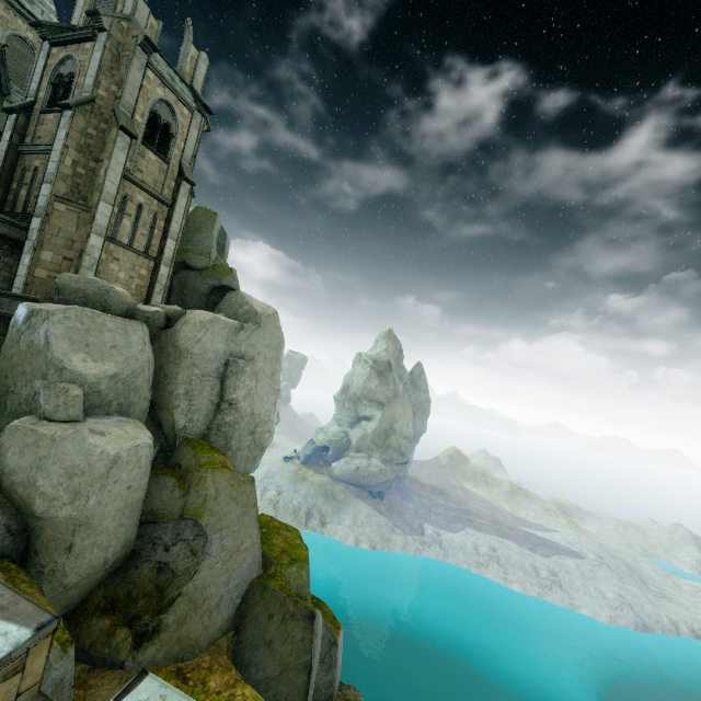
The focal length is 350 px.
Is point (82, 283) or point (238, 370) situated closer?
point (82, 283)

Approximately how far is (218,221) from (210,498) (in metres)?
19.8

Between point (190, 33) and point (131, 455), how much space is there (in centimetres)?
2458

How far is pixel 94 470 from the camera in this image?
12.1m

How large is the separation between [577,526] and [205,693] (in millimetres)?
76556

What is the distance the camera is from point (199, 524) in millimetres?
14953

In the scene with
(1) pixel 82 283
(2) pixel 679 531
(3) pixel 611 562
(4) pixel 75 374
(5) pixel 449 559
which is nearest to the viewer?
(4) pixel 75 374

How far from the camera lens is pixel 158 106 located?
63.9 feet

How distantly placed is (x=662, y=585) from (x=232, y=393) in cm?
7233

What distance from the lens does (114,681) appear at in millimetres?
11930

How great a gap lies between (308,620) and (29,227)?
871 inches

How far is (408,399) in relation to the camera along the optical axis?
70875 mm

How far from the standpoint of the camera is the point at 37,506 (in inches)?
443

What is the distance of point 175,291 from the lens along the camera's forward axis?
77.3 feet

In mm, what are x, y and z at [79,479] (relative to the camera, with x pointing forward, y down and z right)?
(11852, 4352, -9166)

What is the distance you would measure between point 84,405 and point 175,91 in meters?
18.1

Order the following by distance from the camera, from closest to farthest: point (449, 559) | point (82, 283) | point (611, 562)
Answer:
point (82, 283)
point (449, 559)
point (611, 562)

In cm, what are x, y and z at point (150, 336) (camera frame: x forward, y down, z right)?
(1802, -70, -1027)

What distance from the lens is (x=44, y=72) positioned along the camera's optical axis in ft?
60.4

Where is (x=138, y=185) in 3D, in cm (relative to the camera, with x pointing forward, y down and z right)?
(1903, -895, -1151)

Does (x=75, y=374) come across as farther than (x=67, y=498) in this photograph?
Yes

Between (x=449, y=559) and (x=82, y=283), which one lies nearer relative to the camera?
(x=82, y=283)

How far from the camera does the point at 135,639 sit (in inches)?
510
